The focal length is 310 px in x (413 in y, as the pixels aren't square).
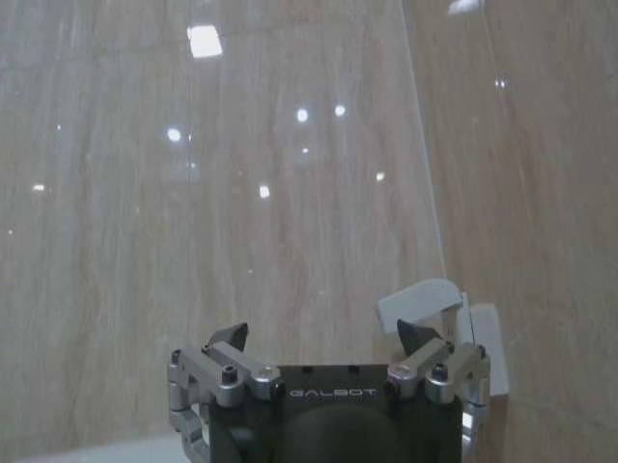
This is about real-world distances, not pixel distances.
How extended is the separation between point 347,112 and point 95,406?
0.61 meters

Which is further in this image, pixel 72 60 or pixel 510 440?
pixel 72 60

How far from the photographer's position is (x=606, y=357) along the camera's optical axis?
0.26 metres

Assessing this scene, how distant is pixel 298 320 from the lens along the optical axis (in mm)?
571

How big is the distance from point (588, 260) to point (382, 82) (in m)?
0.44

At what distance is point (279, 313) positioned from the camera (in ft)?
1.87

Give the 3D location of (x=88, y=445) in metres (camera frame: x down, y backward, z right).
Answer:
(0.269, -0.538, -0.385)

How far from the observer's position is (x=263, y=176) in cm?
60.5

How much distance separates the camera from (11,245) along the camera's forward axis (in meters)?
0.59

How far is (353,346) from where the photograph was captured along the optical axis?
1.833 feet

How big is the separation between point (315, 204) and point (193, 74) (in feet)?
1.07

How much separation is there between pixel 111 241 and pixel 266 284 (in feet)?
1.00

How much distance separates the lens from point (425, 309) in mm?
429

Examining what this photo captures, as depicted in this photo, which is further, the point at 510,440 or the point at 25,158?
the point at 25,158

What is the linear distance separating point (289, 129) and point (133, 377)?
1.471 ft

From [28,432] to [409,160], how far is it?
76.7cm

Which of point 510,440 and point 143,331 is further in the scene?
point 143,331

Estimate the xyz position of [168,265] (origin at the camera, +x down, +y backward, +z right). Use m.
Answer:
(0.037, -0.585, -0.266)

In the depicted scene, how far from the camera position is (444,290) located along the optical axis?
431mm

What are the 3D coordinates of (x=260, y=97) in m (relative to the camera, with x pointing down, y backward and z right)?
(-0.214, -0.626, -0.100)

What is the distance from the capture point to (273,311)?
57.0 centimetres
